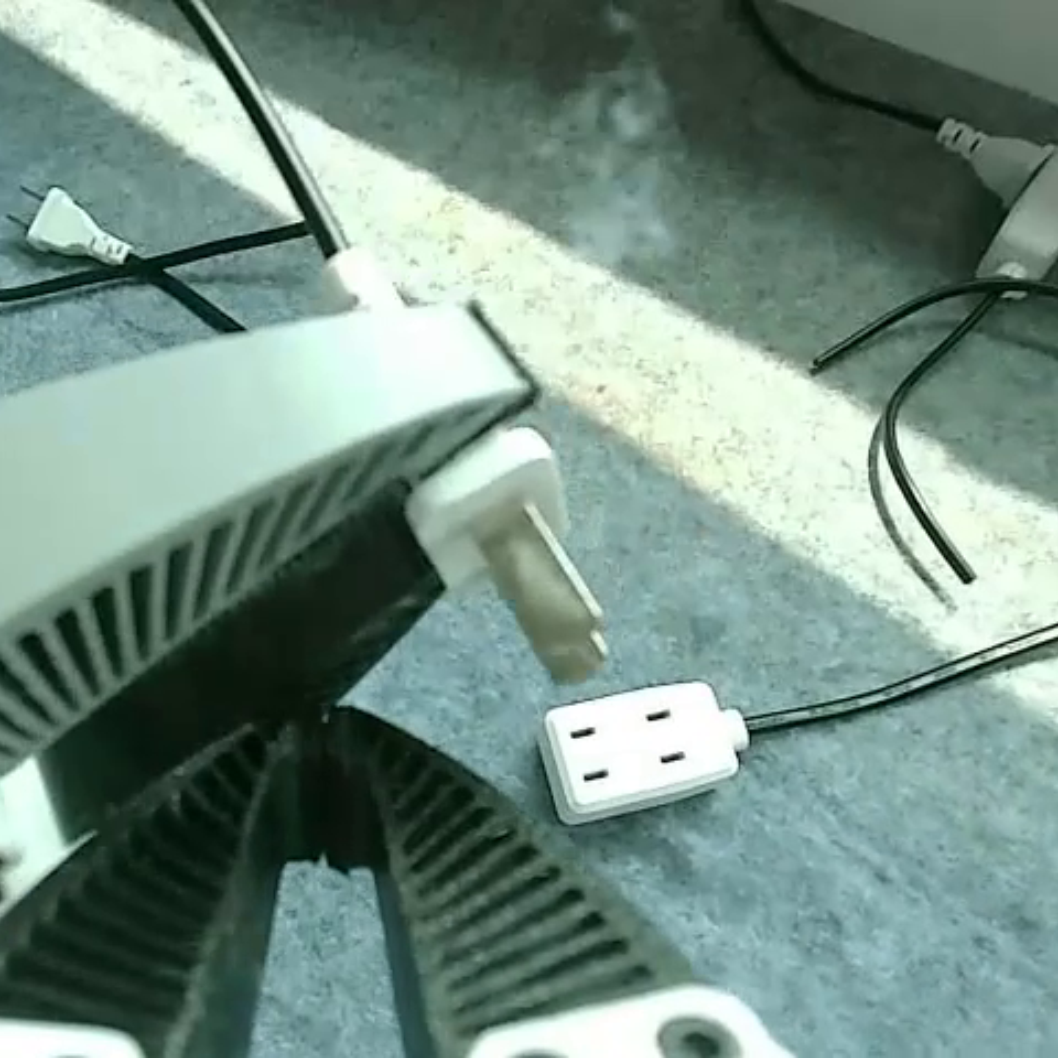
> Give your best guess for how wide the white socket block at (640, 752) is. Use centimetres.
3.1 cm, roughly.
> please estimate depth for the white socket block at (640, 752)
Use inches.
Close to 10.6 in.
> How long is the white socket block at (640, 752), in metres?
Looks like 0.059 m.
